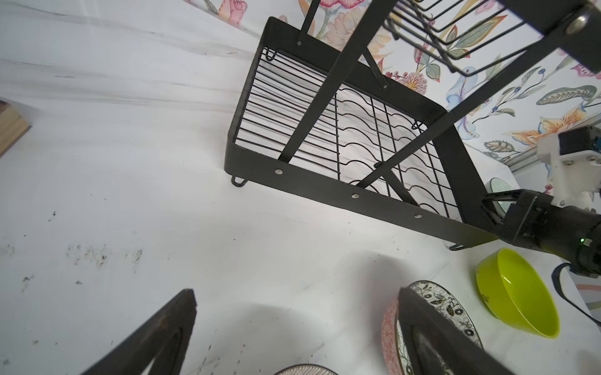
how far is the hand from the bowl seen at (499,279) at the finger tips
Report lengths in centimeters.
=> The bowl seen at (499,279) is 36.4 centimeters away.
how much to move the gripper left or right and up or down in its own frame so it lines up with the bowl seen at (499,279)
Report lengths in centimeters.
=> The gripper should go 29.1 centimeters to the right and 16.2 centimeters down.
